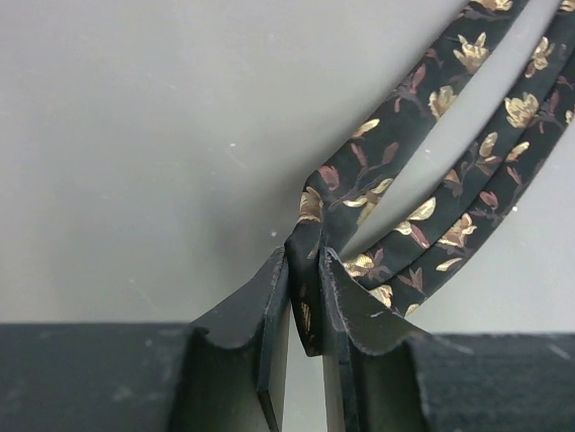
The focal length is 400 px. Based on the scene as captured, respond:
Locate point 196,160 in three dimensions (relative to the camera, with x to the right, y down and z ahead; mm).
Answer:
(-41, -25, 179)

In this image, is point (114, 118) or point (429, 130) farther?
point (429, 130)

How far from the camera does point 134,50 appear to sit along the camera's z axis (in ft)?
0.582

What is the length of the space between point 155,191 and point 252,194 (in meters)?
0.043

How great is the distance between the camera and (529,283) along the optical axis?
225 millimetres

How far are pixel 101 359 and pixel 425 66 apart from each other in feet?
0.732

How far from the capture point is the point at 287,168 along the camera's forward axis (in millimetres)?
191

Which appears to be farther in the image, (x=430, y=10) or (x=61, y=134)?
(x=430, y=10)

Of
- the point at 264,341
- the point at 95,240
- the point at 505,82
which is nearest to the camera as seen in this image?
the point at 264,341

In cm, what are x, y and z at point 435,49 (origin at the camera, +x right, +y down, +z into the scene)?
(8.4, -9.5, 21.8)

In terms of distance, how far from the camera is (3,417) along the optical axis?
0.031 meters

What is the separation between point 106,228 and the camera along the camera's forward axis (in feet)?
0.538

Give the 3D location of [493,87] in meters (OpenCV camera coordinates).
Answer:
(0.129, -0.080, 0.240)

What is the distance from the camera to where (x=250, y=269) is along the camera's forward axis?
0.179 metres

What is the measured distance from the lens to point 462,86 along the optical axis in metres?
0.223

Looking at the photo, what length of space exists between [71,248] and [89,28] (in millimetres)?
96

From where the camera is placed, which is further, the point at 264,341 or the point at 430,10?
the point at 430,10

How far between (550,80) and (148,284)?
265mm

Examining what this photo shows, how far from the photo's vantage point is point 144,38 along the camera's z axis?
17.9 cm

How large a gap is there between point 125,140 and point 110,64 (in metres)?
0.035

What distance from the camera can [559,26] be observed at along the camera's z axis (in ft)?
0.827

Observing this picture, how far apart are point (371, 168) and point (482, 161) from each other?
77 mm

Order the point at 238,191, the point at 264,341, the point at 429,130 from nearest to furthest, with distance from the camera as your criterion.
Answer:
the point at 264,341
the point at 238,191
the point at 429,130
